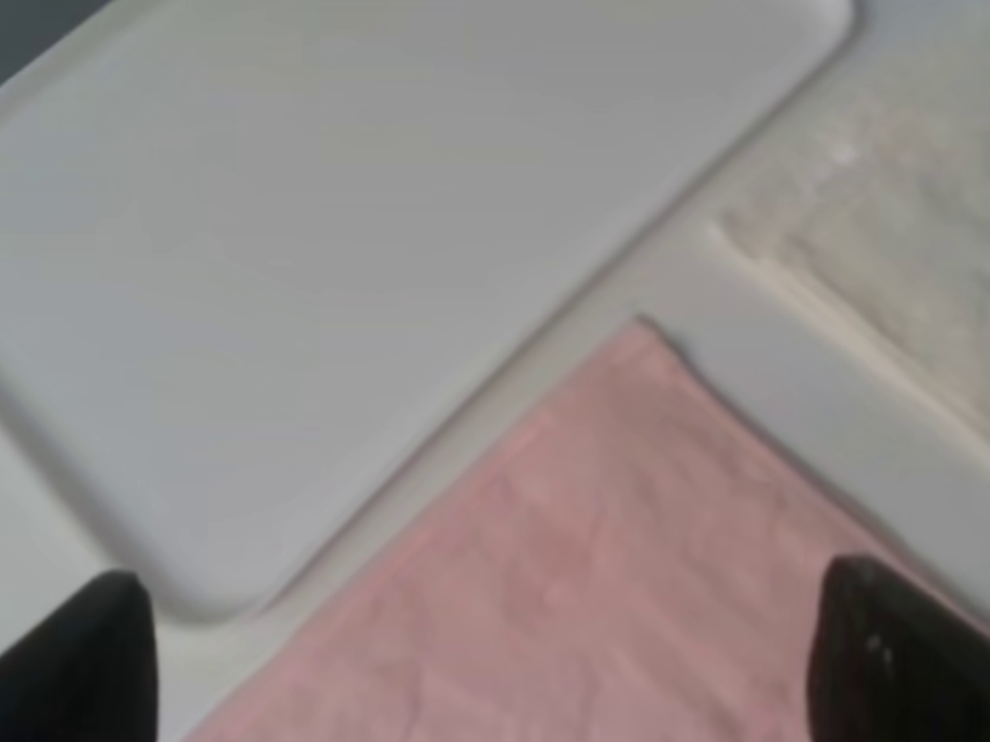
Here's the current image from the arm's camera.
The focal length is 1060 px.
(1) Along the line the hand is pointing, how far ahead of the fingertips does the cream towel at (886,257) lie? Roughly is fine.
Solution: Something like 0.28 m.
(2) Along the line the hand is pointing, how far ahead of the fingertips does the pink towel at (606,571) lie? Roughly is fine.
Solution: Something like 0.20 m.
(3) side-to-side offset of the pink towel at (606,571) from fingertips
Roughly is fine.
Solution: Probably 0.05 m to the right.
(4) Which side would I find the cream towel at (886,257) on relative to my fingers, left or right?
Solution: I'd say right.
